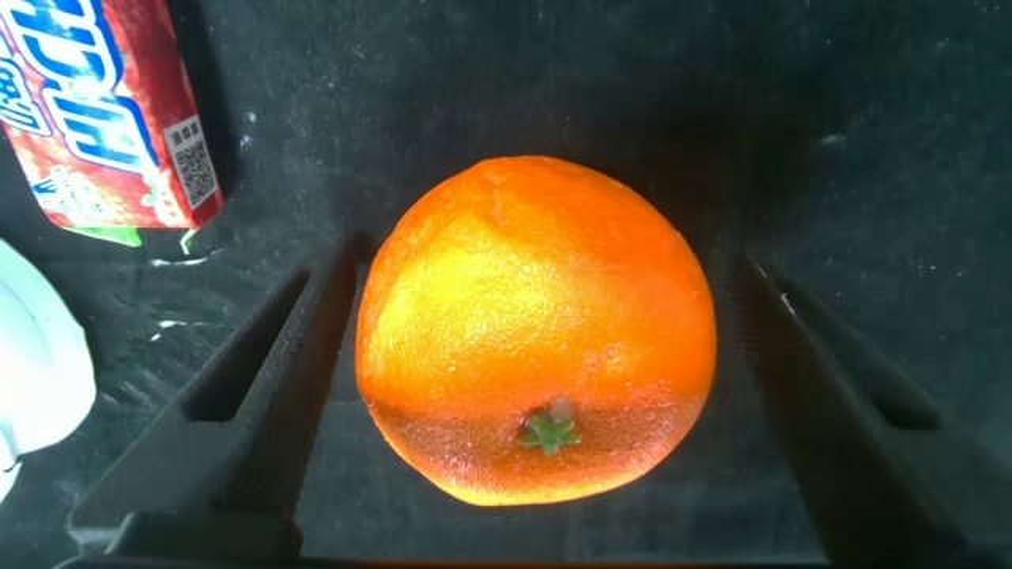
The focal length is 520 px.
Prompt: After turning this image a quarter turn counterclockwise, is the candy at (100,119) below or above the orange at (535,345)?
Response: below

Prompt: If one arm comes in from the left edge of the photo and another from the right, which arm is nearer to the candy at (100,119), right or left?
Response: left

